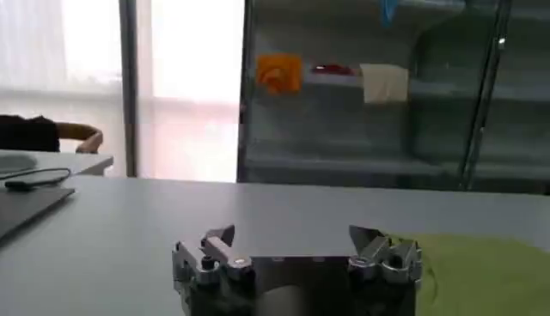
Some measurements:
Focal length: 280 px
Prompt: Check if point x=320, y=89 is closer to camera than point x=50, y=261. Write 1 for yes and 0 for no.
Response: 0

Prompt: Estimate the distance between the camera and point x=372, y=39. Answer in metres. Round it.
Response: Roughly 1.5 m.

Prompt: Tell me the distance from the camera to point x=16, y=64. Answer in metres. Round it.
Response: 1.6 m.

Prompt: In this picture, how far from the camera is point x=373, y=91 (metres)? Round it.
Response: Around 1.2 m.

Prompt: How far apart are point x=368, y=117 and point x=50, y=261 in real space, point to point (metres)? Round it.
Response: Estimated: 1.5 m.

